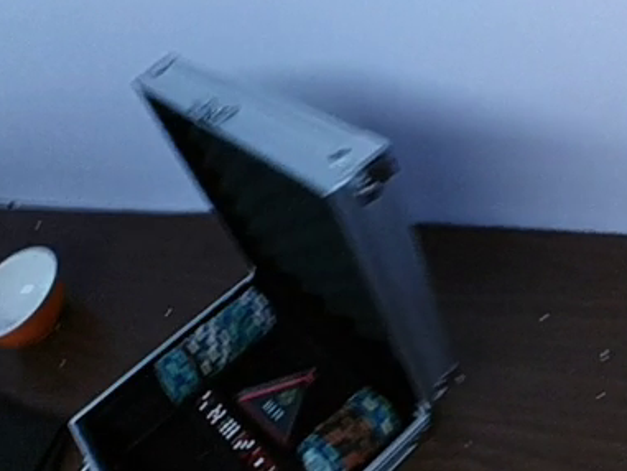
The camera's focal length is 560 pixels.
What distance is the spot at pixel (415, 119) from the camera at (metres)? 0.457 m
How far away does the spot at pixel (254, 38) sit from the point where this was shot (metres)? 0.456 m
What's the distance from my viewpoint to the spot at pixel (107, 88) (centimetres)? 55.6 cm
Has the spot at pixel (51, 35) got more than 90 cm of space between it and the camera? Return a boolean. false
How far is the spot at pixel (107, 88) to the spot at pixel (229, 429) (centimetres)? 37.3 cm
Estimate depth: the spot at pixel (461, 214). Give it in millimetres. 509 mm
